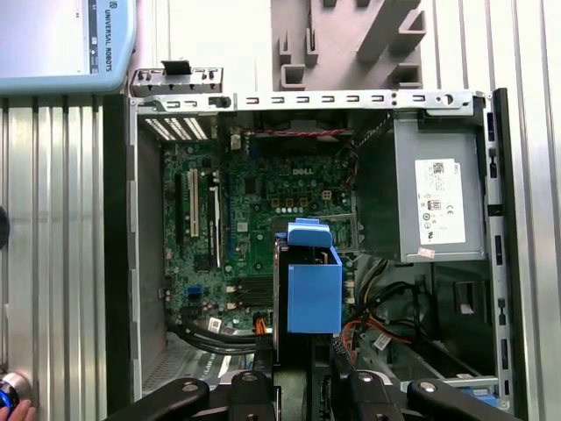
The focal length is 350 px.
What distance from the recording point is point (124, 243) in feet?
0.954

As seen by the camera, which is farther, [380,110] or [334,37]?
[334,37]

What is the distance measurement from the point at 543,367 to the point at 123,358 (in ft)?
1.761

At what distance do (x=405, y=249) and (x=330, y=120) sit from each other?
136mm

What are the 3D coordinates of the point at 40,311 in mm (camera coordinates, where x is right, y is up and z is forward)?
(-316, -128, 452)

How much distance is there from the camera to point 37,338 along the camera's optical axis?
450mm

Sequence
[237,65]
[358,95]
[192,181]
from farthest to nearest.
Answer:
1. [237,65]
2. [192,181]
3. [358,95]

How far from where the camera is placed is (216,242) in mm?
377

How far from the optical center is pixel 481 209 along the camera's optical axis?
318 mm

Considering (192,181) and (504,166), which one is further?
(192,181)

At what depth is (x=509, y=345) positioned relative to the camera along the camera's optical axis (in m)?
0.303

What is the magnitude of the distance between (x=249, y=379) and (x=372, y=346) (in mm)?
338

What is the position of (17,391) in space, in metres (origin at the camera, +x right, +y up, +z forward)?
(-0.333, -0.224, 0.434)

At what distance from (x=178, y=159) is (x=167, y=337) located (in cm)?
23.0

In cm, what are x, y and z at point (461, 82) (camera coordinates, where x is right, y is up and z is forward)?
(25.7, 18.8, 48.8)

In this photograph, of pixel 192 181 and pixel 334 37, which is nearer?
pixel 192 181

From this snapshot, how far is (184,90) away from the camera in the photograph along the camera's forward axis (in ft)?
1.114

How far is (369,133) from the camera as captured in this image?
15.55 inches

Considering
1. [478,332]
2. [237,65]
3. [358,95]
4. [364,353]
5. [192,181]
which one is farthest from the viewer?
[237,65]

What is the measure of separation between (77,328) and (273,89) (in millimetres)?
413

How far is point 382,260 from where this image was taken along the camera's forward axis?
0.438 metres

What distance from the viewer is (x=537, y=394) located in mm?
472
